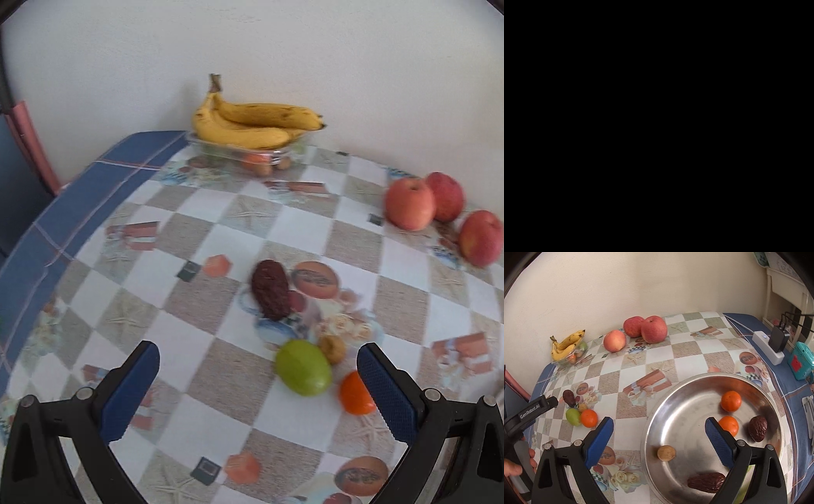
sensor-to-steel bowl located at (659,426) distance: 17.8 centimetres
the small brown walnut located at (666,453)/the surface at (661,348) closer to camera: the small brown walnut located at (666,453)
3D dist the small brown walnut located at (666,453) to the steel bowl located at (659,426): 4.4 centimetres
